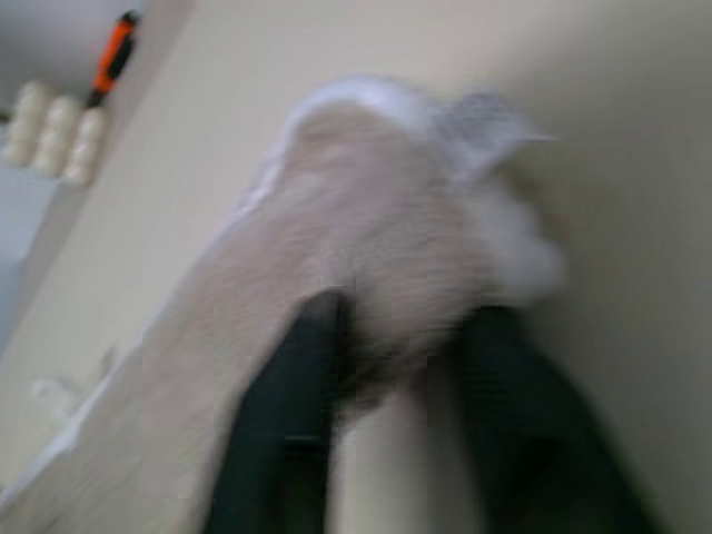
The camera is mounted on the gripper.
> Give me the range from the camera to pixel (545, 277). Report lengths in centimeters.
7.9 cm.
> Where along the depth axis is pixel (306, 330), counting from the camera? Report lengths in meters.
0.074 m.
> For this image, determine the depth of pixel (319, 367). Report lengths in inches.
2.7 in.
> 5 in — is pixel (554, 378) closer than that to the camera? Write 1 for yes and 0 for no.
1
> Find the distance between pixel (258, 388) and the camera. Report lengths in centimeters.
6.7 cm.
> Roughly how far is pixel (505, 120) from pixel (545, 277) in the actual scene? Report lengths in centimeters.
3.0 cm.
